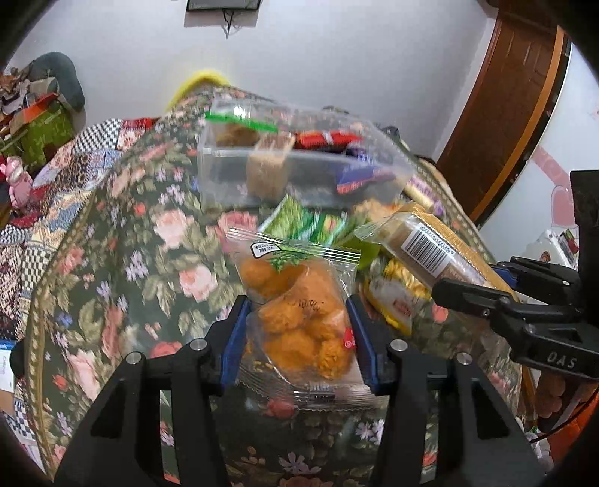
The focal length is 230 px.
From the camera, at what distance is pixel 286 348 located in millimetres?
92

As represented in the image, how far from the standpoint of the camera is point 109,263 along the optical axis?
0.640 feet

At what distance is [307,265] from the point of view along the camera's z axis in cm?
11.1

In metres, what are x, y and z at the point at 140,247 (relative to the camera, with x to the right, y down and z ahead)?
(-0.153, 0.005, 0.180)

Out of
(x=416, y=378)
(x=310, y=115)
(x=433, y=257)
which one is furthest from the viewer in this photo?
(x=310, y=115)

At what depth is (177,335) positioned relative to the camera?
0.15m

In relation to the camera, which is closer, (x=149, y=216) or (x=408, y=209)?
(x=408, y=209)

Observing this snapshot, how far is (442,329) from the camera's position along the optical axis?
19.4 centimetres

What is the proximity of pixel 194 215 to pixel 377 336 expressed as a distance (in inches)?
8.45

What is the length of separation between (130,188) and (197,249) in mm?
150

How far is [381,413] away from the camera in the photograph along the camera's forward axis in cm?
12.9

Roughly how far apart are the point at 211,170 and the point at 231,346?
0.17m

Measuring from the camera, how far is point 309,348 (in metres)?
0.09

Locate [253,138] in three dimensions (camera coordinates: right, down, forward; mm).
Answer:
(-53, -117, 237)

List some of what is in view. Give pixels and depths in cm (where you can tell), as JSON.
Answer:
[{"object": "floral tablecloth", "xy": [131, 262], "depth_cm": 16.7}, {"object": "green packet", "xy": [300, 221], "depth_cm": 22.0}, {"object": "cracker pack", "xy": [431, 240], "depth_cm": 12.5}, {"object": "clear plastic bin", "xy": [300, 165]}, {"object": "door", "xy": [505, 112]}]

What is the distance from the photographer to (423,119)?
162.6 cm

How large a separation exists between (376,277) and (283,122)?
267 millimetres

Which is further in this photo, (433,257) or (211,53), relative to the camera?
(211,53)
